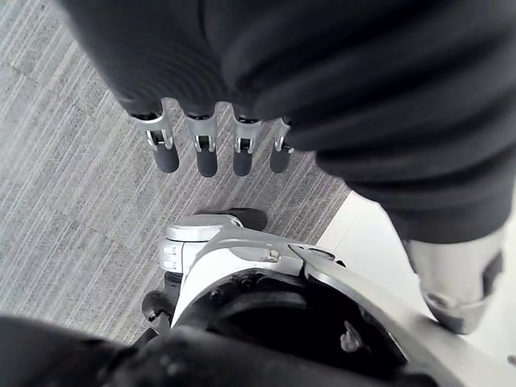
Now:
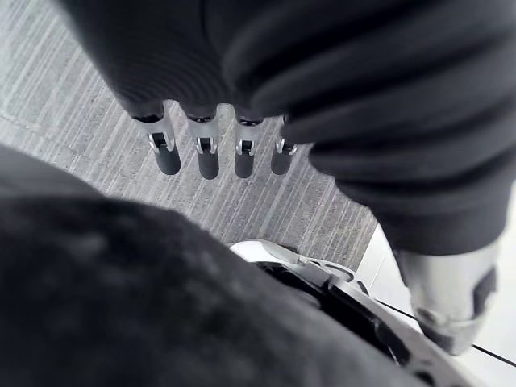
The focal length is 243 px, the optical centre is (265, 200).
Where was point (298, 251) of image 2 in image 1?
[266, 219]
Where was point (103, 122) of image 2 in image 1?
[57, 42]
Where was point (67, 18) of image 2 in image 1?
on the gripper
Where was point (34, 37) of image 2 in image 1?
out of view
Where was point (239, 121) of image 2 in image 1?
on the gripper
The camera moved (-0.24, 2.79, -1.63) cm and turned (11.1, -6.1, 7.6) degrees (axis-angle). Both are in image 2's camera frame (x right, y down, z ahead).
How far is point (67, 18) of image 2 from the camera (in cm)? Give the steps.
In image 1: it moves with the camera, so can't triangulate
Depth by eye ~ 6.0 cm
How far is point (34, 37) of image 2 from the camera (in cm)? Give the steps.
In image 1: out of view, so can't triangulate
Depth by eye ~ 57.5 cm
